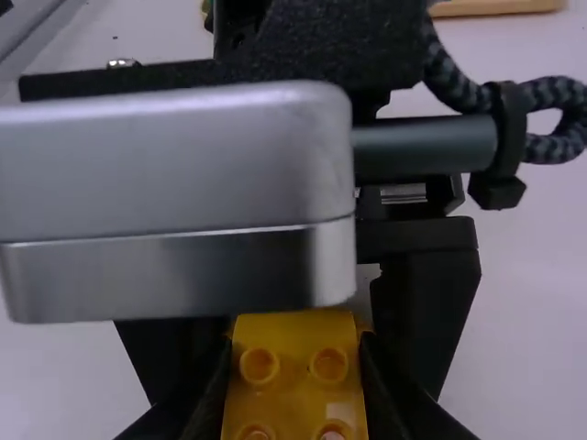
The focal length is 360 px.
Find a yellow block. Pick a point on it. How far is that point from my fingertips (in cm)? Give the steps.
Where the fingertips would meet: pixel (297, 356), depth: about 9.5 cm
Yellow block: pixel (294, 387), depth: about 8.4 cm
Ahead = object depth - fingertip depth = 8.4 - 9.5 = -1.1 cm
Right of the fingertips: about -0.1 cm
Down from the fingertips: about 0.3 cm
Straight-line distance = sqrt(ahead^2 + right^2 + down^2) = sqrt((-1.1)^2 + (-0.1)^2 + 0.3^2) = 1.1 cm
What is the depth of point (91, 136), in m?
0.05
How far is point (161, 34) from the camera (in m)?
0.34
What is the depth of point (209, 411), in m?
0.07
